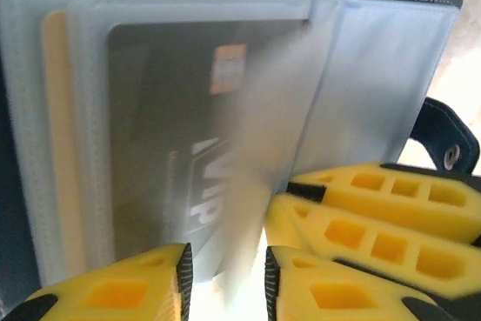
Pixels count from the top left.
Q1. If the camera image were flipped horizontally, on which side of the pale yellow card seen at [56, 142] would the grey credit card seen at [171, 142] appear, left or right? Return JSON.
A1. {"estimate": "left"}

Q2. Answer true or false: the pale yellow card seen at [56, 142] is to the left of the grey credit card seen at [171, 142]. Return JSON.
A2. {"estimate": "true"}

